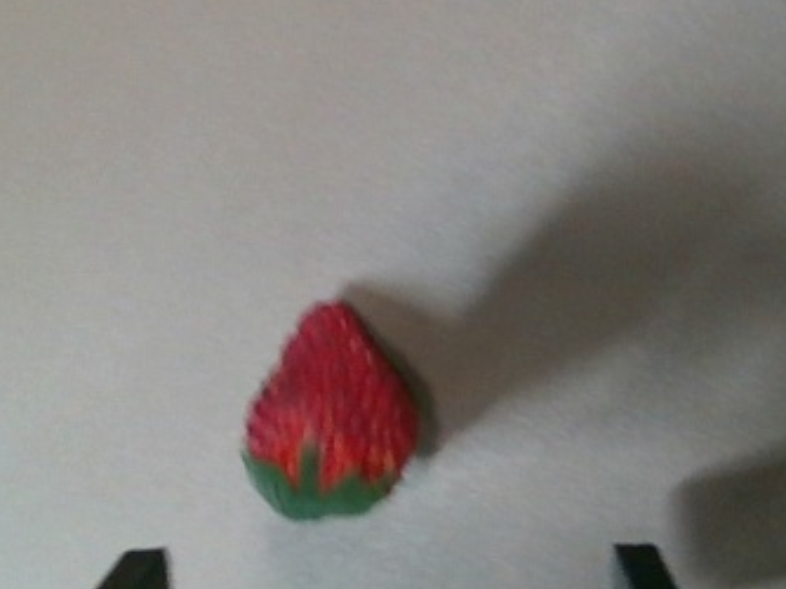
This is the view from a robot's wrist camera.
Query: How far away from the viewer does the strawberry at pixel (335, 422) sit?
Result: 16.3cm.
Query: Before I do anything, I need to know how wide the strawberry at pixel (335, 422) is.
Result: 3.0cm.
